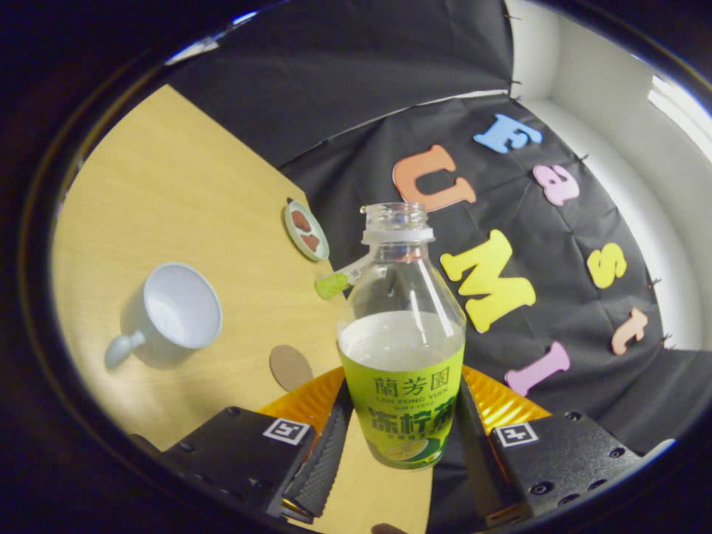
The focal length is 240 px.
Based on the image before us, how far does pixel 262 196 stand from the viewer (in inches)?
19.61

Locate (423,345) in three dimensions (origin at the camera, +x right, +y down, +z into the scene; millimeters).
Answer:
(26, 37, 90)

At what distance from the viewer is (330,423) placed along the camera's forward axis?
0.261ft

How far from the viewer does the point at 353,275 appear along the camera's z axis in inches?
21.87

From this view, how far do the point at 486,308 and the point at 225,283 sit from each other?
0.77 m

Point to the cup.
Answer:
(172, 315)

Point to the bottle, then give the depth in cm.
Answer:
(402, 334), 9.2 cm

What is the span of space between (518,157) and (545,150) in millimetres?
216

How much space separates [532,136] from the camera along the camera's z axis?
2.507ft

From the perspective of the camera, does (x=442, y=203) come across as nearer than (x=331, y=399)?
No

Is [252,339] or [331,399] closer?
[331,399]

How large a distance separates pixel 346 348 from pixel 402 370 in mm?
28

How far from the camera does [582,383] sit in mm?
502

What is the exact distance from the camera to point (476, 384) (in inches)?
3.98

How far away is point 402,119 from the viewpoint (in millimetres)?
927

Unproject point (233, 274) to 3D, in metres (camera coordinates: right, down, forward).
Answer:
(-0.167, 0.011, 0.290)

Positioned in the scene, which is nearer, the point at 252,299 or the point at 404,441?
the point at 404,441

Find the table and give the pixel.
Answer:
(179, 200)

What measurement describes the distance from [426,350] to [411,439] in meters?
0.07

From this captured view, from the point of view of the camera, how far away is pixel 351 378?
105mm

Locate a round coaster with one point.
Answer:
[290, 366]

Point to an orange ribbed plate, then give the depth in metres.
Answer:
(298, 408), 0.091 metres

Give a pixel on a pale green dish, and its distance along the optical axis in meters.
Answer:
(306, 230), 0.613 meters
